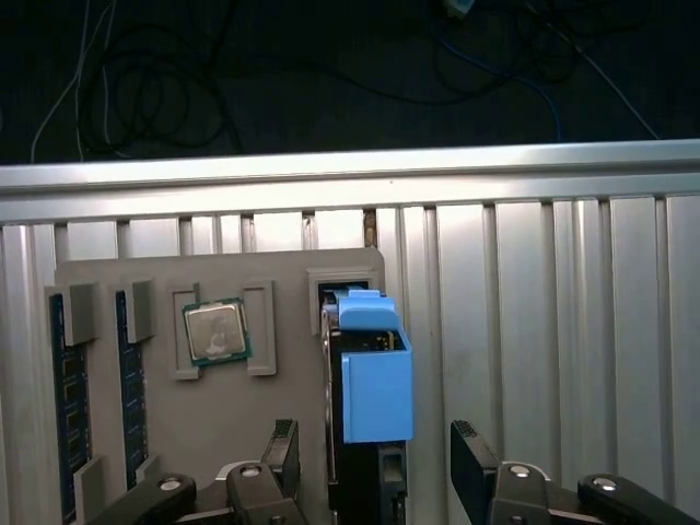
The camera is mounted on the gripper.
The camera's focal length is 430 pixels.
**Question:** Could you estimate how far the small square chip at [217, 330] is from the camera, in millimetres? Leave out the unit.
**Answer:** 259

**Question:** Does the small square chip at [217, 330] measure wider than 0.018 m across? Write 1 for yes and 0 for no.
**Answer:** 1

